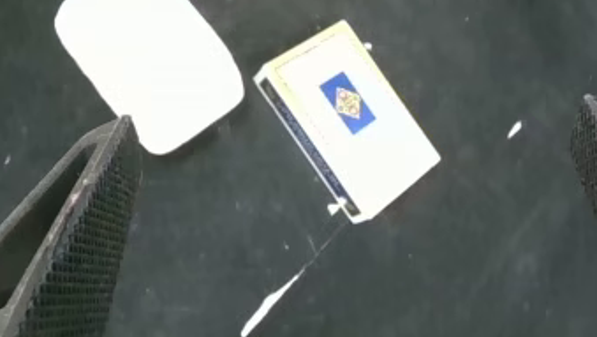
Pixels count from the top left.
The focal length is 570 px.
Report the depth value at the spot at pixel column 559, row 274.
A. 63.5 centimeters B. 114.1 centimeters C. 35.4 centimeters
C
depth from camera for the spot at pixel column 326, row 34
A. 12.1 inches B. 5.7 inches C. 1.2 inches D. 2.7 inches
A
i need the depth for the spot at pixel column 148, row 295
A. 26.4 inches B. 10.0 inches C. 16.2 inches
B
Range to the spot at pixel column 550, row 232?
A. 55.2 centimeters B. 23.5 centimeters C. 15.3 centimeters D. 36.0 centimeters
D
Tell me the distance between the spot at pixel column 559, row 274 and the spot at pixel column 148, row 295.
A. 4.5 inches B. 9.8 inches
B
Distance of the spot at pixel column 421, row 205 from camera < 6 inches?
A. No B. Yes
A
